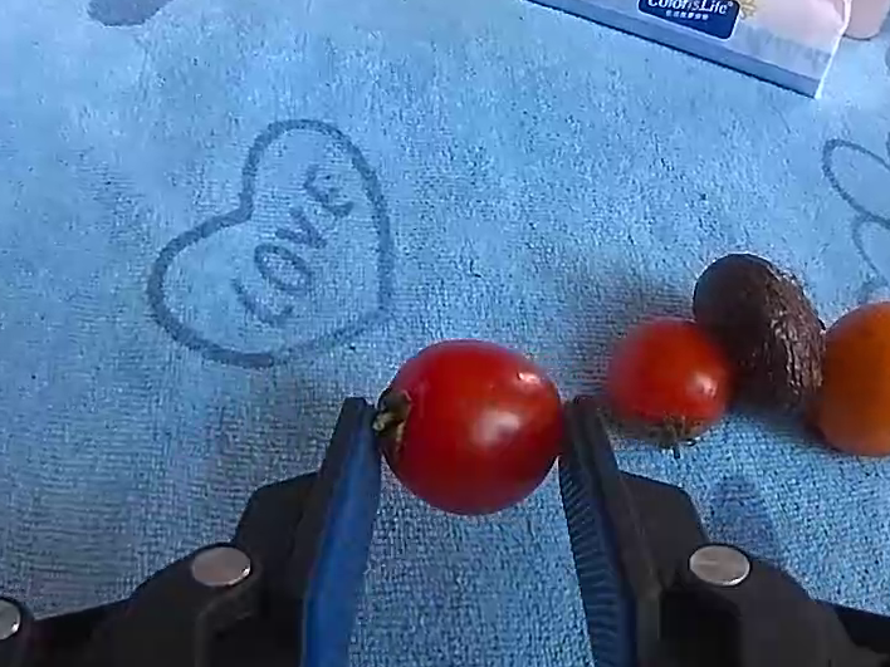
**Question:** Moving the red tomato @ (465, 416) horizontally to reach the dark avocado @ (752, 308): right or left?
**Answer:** Right

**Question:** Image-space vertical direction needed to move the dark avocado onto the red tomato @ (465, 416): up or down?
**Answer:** Down

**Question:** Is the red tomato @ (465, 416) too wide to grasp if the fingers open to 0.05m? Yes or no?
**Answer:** No

